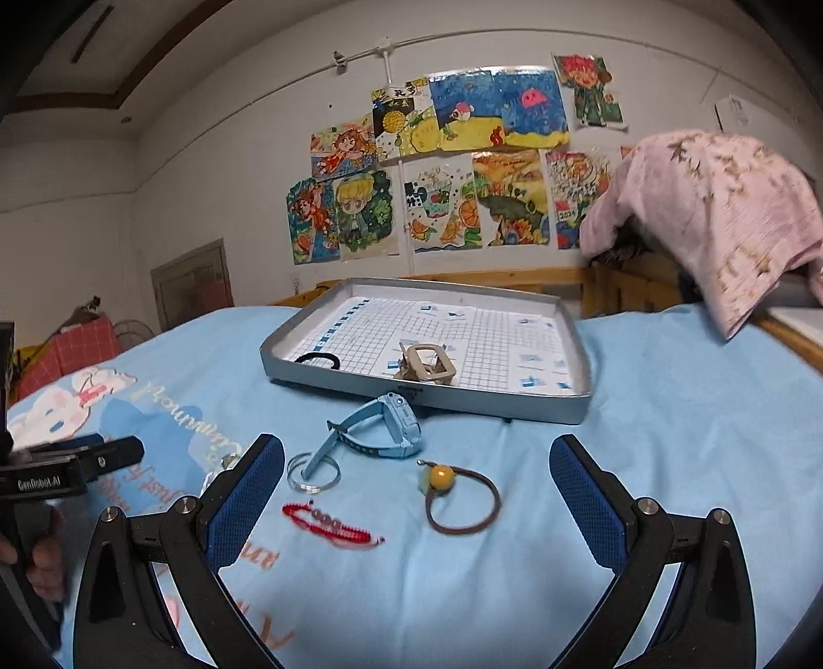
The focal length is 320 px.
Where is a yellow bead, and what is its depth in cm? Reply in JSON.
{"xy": [441, 477], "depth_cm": 20.8}
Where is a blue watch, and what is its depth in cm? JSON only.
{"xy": [401, 421], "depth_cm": 26.1}
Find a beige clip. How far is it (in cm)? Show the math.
Pixel: (441, 370)
Opposite edges: (401, 360), (454, 366)
Span in pixels = sqrt((454 - 401)**2 + (366 - 360)**2) = 53 px
True span ~ 5.0 cm
Depth = focal length * true span / span in pixels = 320 * 5.0 / 53 = 30.2 cm
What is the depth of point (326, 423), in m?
0.268
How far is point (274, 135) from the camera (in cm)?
115.4
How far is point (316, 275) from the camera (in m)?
1.323
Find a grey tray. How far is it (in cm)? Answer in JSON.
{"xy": [567, 409], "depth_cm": 25.4}
